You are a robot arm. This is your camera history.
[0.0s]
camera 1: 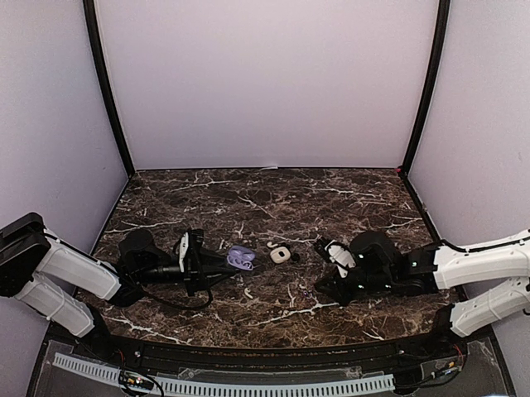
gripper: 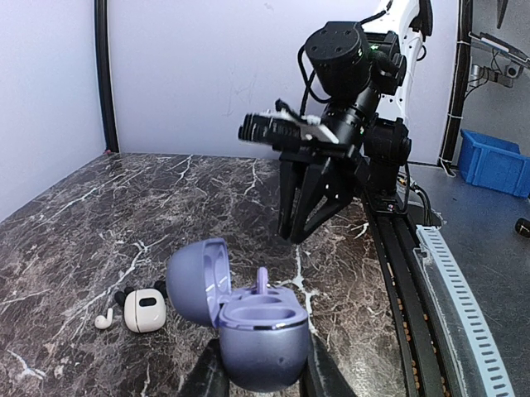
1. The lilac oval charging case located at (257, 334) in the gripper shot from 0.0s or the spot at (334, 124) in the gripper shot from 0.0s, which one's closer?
the lilac oval charging case located at (257, 334) in the gripper shot from 0.0s
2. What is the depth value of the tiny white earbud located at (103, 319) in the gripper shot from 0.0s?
252 mm
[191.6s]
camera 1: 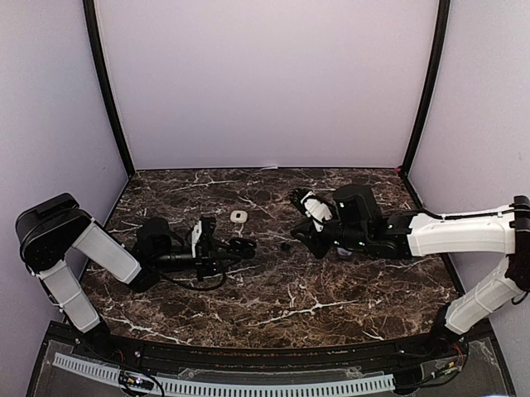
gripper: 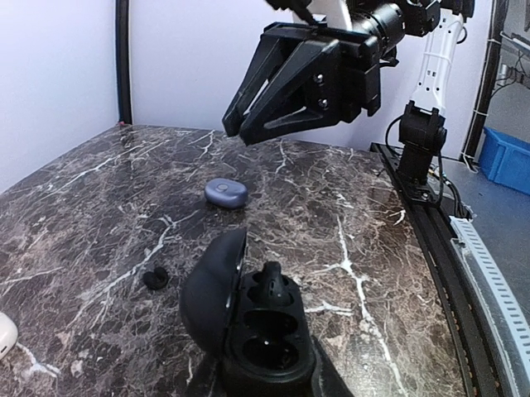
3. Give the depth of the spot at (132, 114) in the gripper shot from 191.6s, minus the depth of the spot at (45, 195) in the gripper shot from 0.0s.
274 mm
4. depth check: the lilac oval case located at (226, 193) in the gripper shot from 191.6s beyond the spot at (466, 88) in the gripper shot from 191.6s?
no
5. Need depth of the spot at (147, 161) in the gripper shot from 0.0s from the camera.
697 mm
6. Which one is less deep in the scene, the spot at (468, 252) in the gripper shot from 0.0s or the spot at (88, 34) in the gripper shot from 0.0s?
the spot at (468, 252) in the gripper shot from 0.0s
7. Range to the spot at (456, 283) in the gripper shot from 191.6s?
279 mm
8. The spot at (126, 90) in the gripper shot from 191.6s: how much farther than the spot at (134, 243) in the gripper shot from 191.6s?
435 mm
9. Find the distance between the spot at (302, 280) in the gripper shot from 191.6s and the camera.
287 mm
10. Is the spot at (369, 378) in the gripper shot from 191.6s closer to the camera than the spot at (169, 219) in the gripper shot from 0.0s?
yes
